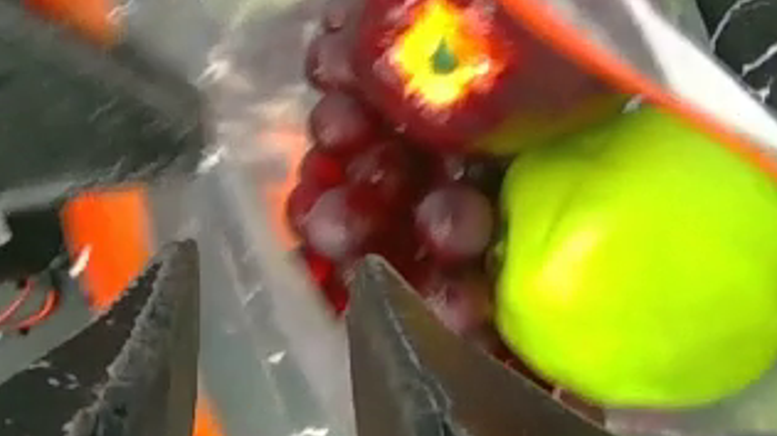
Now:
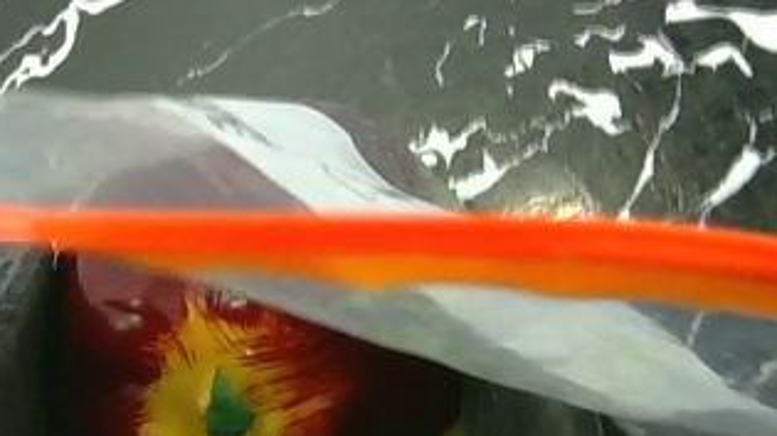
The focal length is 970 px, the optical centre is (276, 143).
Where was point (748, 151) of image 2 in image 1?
out of view
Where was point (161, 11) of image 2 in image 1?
out of view
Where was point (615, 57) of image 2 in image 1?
out of view
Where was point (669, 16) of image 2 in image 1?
out of view
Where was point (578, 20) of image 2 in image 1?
out of view
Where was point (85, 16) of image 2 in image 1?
out of view
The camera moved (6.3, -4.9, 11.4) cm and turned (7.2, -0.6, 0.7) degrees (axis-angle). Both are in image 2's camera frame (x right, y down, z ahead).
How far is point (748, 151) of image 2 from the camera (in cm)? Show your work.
Same point in image 1: out of view, so can't triangulate
Depth ≈ 24.9 cm
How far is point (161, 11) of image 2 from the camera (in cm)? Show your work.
Same point in image 1: out of view, so can't triangulate
Depth ≈ 33.6 cm
